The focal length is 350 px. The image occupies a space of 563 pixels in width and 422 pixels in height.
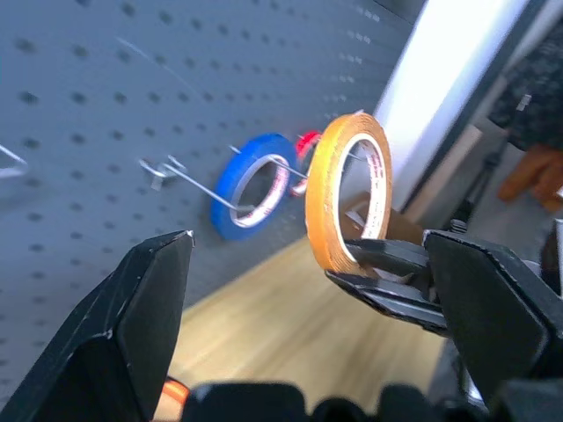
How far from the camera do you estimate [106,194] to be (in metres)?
0.22

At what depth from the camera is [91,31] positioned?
0.16 meters

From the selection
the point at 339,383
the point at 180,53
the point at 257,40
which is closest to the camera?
the point at 180,53

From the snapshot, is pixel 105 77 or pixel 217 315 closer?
pixel 105 77

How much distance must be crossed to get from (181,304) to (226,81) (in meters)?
0.20

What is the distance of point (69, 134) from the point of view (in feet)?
0.60

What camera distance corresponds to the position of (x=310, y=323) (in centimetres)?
47.0

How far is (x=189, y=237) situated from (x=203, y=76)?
0.16 meters

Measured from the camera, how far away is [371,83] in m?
0.46

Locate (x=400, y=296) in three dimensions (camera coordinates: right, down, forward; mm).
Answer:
(66, 47, 191)

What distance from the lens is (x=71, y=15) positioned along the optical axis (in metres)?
0.15

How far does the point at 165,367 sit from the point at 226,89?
0.22 metres

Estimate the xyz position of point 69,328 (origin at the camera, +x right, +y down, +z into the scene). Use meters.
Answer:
(-0.039, 0.021, 0.062)

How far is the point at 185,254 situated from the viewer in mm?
102

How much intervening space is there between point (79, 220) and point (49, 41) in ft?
0.35

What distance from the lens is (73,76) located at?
0.17m

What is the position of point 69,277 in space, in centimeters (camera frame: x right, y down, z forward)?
(-14.8, 4.5, 23.9)

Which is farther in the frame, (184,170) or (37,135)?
(184,170)

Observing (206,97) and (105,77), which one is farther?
(206,97)

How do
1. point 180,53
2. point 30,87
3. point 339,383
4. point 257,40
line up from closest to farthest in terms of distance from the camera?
1. point 30,87
2. point 180,53
3. point 257,40
4. point 339,383

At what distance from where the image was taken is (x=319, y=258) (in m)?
0.19

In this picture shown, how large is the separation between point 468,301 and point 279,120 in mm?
275

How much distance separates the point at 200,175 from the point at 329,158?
5.46 inches
